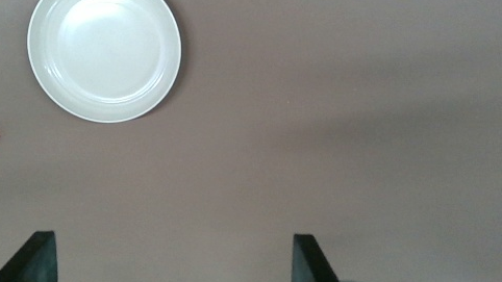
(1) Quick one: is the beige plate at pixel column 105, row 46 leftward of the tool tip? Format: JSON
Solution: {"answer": true}
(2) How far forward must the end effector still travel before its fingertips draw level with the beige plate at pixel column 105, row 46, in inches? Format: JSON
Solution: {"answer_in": 15.3}
